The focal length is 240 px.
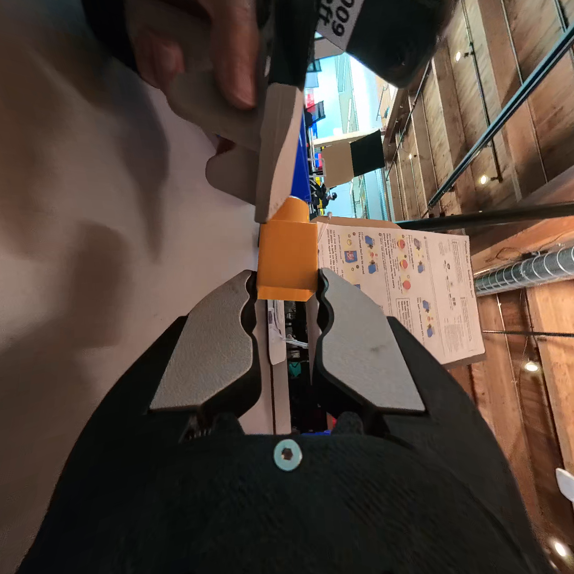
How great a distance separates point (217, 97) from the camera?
106mm

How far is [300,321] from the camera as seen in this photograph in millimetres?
1996

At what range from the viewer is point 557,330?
2.592 m

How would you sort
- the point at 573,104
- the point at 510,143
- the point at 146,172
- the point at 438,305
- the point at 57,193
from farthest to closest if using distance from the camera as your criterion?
the point at 510,143 > the point at 573,104 > the point at 438,305 > the point at 146,172 > the point at 57,193

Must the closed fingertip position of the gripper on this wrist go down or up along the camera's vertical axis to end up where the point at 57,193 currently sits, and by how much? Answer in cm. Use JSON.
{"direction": "up", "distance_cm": 3.6}

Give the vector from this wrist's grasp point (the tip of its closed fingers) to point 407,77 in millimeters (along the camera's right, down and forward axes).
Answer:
(82, -135, 20)

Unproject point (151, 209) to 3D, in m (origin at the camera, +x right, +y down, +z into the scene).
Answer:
(-0.097, -0.056, 0.173)

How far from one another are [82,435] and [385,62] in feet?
0.797

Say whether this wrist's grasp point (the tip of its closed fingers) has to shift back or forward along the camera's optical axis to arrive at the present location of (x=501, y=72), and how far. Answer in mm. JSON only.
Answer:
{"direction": "forward", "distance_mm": 2956}

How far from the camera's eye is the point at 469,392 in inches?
187.11

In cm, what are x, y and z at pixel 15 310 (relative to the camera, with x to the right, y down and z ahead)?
(-10.5, 0.9, 9.3)

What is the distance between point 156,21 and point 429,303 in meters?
0.554

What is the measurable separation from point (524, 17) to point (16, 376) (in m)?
5.243

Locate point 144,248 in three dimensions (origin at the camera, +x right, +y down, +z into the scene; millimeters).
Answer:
(-97, -26, 163)

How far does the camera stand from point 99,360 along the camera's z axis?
124 millimetres

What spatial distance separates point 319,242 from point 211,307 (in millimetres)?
346

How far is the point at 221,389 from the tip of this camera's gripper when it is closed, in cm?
8.8

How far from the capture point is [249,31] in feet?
0.337

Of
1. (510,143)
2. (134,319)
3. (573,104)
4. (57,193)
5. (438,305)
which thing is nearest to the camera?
(57,193)

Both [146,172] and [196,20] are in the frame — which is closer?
[196,20]

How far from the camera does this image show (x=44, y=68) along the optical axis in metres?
0.111

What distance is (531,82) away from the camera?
2.418m

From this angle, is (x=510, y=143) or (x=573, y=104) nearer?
(x=573, y=104)

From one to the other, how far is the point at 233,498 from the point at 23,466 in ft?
0.348

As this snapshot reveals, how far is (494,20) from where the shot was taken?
319.1cm

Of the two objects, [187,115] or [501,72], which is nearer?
[187,115]

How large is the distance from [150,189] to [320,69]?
4323 millimetres
